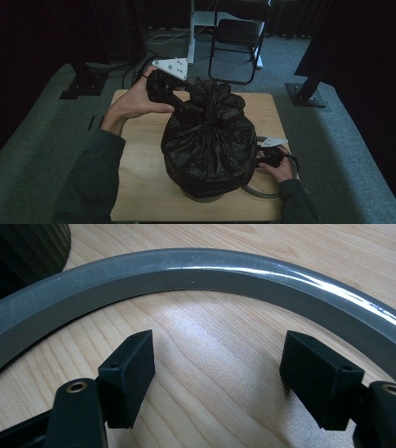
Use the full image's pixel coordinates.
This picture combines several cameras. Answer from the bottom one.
How far is the dark ribbed bin near 31,248 from me, looking through this camera?
a: 117 mm
b: 249 mm
Answer:
a
How far is point 97,301 from me, looking through this camera?
a: 56 mm
b: 253 mm
c: 119 mm
Answer:
c
How far is point 77,316 from me, looking through this camera?
a: 623 mm
b: 119 mm
c: 207 mm
d: 359 mm
Answer:
b
How far is point 208,288 from me, looking through this camera?
a: 87 mm
b: 130 mm
Answer:
b
How far is point 157,372 from me, looking through this camera?
a: 55 mm
b: 106 mm
Answer:
b
How far is point 231,421 from me, looking through this camera?
a: 662 mm
b: 346 mm
c: 94 mm
d: 181 mm
Answer:
c
So how far away from us is point 80,348 in this picture?
a: 71 mm
b: 113 mm
Answer:
b
